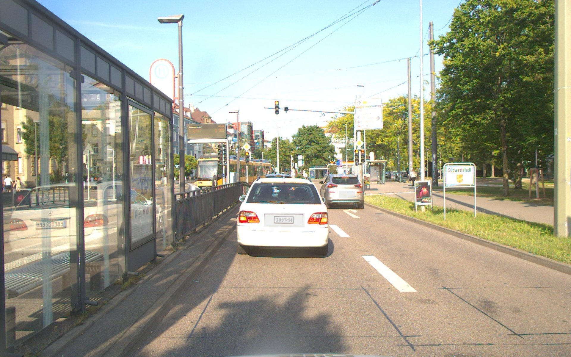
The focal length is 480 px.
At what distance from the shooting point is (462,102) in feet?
88.1

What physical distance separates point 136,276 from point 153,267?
108 centimetres

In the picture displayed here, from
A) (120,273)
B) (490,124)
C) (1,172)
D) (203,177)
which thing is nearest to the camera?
(1,172)

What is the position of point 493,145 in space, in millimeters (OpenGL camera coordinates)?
(11363, 1601, -26793)

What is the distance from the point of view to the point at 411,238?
12.2 m

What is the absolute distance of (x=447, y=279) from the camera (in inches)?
289

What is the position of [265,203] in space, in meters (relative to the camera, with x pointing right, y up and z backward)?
(-0.43, -0.47, -8.36)

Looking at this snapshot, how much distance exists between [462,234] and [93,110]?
950 cm

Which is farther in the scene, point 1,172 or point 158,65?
point 158,65

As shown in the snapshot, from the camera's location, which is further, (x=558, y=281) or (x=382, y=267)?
(x=382, y=267)

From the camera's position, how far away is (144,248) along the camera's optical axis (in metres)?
6.76

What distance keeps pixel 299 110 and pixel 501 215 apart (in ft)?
58.7

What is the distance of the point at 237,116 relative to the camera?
25887 mm

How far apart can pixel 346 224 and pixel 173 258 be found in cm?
864

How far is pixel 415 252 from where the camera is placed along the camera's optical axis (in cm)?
993

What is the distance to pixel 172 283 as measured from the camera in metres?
6.36

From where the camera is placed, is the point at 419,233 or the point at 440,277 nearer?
the point at 440,277

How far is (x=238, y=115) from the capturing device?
84.8 ft

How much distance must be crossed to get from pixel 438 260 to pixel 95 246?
618 centimetres

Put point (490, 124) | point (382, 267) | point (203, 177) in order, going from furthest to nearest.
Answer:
point (203, 177) → point (490, 124) → point (382, 267)

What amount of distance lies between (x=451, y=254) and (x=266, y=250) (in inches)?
153

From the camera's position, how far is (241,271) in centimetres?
799

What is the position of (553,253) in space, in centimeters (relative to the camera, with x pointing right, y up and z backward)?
(480, -136, -875)
